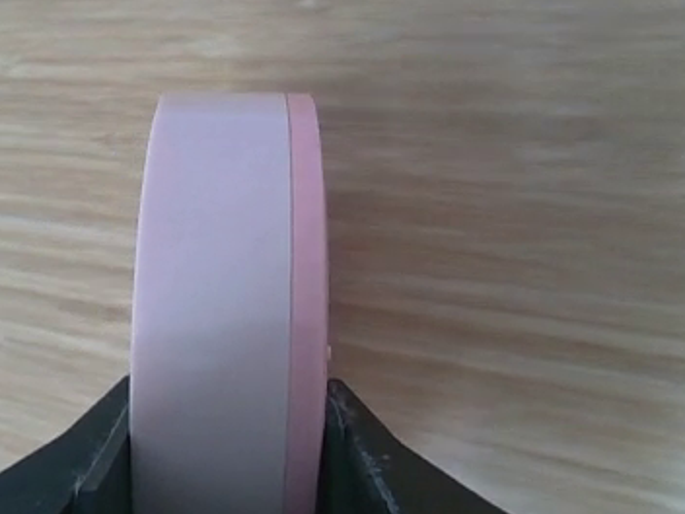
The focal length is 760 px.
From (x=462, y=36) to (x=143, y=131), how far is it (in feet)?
0.306

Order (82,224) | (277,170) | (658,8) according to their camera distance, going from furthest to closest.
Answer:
(82,224)
(658,8)
(277,170)

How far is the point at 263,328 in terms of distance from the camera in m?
0.102

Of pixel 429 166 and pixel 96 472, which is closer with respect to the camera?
pixel 96 472

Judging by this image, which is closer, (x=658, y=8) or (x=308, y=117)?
(x=308, y=117)

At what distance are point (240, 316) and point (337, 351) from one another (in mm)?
102

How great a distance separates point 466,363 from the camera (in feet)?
0.624

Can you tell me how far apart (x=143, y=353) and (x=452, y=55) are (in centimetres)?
12.0

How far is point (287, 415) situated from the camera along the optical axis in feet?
0.337

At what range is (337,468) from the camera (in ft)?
0.370

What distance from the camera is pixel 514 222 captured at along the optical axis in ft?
0.608

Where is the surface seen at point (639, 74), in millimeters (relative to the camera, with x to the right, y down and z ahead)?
(64, -39, 176)

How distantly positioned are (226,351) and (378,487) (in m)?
0.027

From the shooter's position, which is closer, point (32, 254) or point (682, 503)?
point (682, 503)

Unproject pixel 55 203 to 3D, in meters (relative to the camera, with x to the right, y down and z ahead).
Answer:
(-0.090, -0.017, 0.233)

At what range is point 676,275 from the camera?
0.571 feet

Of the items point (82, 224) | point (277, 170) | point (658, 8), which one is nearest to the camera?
point (277, 170)

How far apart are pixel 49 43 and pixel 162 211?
0.156 metres

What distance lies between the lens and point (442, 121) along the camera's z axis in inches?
7.50

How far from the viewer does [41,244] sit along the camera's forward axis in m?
0.235

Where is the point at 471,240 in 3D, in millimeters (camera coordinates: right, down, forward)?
(31, -4, 189)

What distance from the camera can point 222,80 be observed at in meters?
0.211

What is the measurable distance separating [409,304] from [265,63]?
0.245 feet
